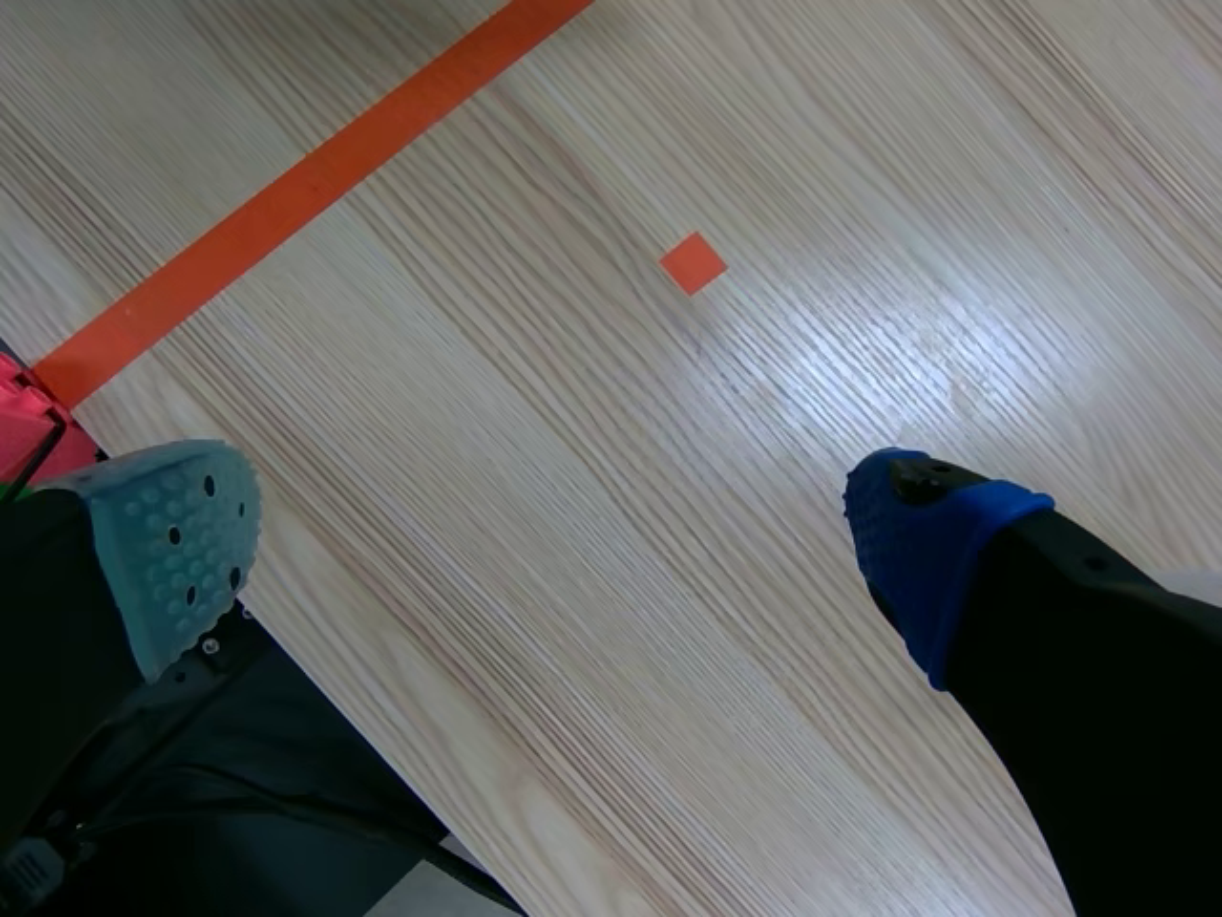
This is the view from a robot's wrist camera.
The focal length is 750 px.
Operator: What width must the gripper clear to close on the tape square?
Robot: 0.021 m.
